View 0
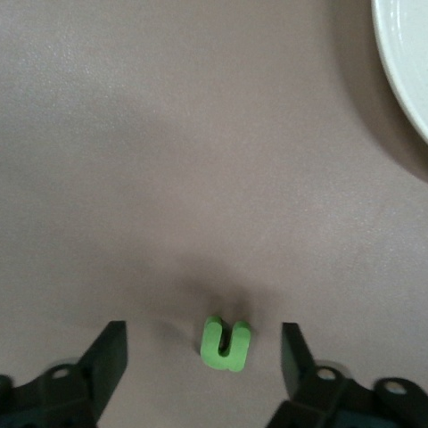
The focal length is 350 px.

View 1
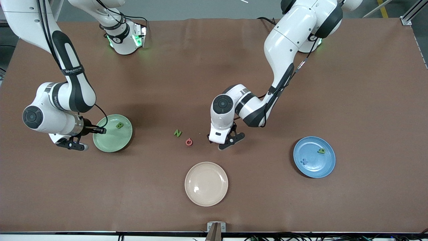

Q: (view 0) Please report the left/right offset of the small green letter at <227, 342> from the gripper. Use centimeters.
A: 1.1 cm to the right
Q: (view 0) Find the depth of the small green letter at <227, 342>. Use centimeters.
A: 17.4 cm
